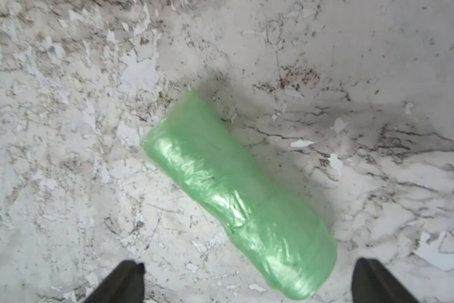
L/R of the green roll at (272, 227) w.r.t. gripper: Right
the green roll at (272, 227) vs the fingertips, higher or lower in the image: Higher
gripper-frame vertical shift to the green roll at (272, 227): Down: 2.3 cm
